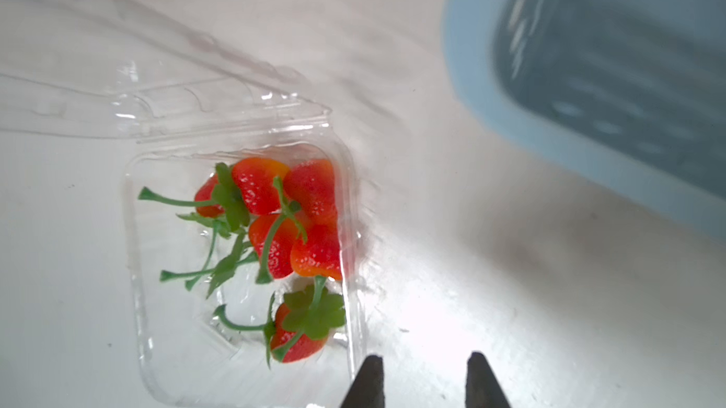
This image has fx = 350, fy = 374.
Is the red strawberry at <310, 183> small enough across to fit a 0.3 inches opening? No.
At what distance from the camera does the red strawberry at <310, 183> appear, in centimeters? 15.3 centimeters.
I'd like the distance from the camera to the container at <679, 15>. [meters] 0.127 meters.
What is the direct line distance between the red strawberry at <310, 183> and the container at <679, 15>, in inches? 6.1 inches.
